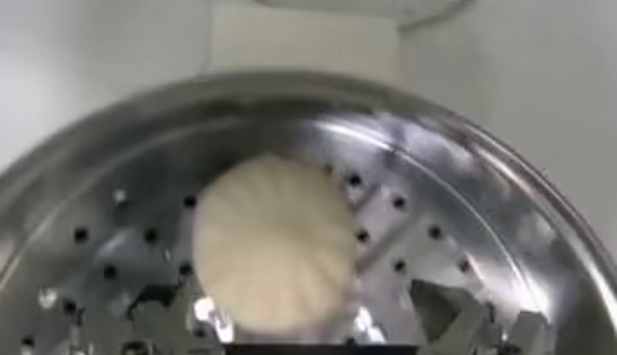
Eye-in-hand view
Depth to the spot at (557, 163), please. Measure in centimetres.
approx. 45.5 cm
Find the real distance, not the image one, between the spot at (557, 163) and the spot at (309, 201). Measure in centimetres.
approx. 29.0 cm
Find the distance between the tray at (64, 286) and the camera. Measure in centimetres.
approx. 26.1 cm
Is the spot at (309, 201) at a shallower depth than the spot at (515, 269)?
yes
